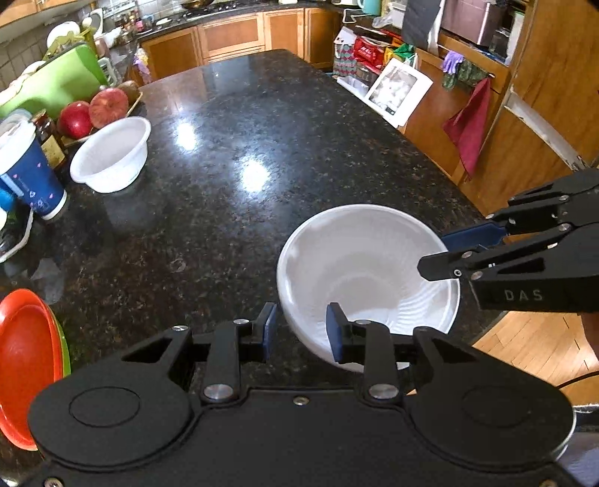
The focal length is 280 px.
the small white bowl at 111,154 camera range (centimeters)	33.5
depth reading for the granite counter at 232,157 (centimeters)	35.4
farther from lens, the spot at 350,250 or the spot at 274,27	spot at 274,27
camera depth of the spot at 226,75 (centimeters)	51.4
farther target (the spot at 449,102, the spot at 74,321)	spot at 449,102
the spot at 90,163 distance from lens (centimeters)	31.0
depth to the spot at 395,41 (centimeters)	148.2
